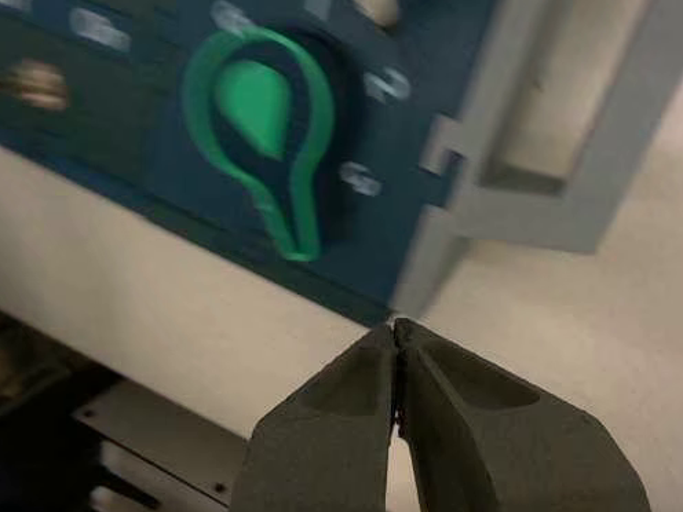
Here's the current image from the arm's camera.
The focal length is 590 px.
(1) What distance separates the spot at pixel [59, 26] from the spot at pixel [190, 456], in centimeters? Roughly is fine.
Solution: approx 40 centimeters
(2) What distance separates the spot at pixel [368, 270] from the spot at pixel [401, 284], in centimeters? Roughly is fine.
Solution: approx 1 centimeter
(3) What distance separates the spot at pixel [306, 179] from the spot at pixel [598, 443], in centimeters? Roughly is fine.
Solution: approx 12 centimeters
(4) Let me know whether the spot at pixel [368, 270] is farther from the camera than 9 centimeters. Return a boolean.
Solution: True
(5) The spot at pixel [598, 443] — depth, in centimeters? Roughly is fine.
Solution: The depth is 8 centimeters.
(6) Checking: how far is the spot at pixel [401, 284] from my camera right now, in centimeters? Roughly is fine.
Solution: Approximately 18 centimeters.
